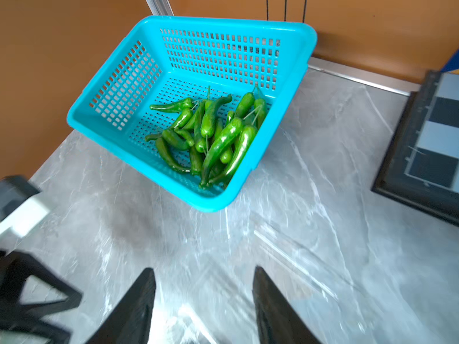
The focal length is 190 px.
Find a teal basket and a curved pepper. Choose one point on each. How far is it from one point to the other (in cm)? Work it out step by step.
Teal basket: at (177, 55), depth ≈ 42.2 cm
Curved pepper: at (225, 139), depth ≈ 26.8 cm
Gap across the image ≈ 21.0 cm
Depth gap = 42.2 - 26.8 = 15.4 cm
Distance = sqrt(gap across the image^2 + depth gap^2) = sqrt(21.0^2 + 15.4^2) = 26.0 cm
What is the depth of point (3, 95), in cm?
42.0
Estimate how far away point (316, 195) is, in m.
0.27
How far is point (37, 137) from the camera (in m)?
0.50
